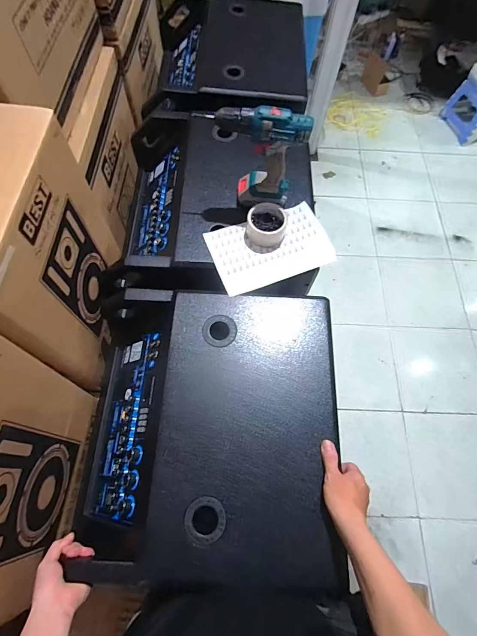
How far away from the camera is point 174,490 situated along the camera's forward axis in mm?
555

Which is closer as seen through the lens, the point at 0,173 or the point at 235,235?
the point at 0,173

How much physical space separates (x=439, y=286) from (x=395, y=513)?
1.098m

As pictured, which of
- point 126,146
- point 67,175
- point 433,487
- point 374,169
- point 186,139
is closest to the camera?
point 67,175

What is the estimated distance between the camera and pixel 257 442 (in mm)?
591

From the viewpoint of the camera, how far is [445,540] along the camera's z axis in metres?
1.264

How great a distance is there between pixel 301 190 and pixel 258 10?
83.7cm

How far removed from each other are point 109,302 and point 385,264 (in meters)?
1.473

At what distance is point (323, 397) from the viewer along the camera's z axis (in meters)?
0.624

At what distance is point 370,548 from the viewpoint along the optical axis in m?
0.450

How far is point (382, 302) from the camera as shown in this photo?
64.02 inches

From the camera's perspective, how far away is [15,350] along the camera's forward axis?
1.642ft

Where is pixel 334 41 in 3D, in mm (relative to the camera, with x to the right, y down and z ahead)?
(419, -1214, 1453)

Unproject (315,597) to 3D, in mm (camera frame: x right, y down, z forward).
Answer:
(114, 414, 494)

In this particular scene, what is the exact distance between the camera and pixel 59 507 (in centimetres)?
67.3

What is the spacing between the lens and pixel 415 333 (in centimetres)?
155.5

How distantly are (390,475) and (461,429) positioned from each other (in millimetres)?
389

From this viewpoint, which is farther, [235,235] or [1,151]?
[235,235]

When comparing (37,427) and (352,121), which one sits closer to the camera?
(37,427)

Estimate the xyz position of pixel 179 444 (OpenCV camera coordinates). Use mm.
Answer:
(-103, 221, 582)

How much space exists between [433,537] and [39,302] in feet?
5.098

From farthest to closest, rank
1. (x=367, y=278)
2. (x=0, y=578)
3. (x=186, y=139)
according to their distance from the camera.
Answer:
(x=367, y=278) > (x=186, y=139) > (x=0, y=578)

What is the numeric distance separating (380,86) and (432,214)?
1.032m
